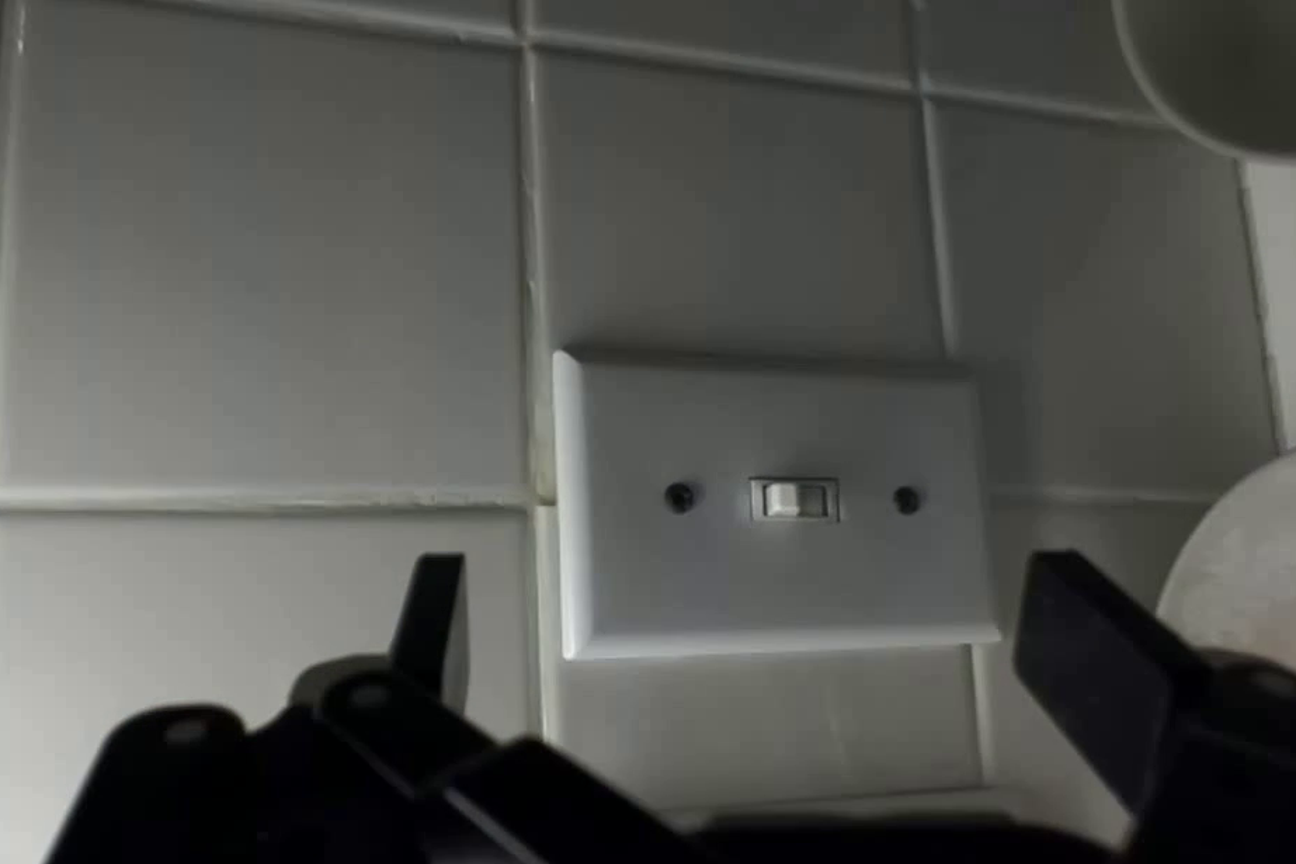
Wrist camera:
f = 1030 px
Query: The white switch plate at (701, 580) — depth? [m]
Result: About 0.233 m
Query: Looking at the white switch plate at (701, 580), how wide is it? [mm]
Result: About 67 mm
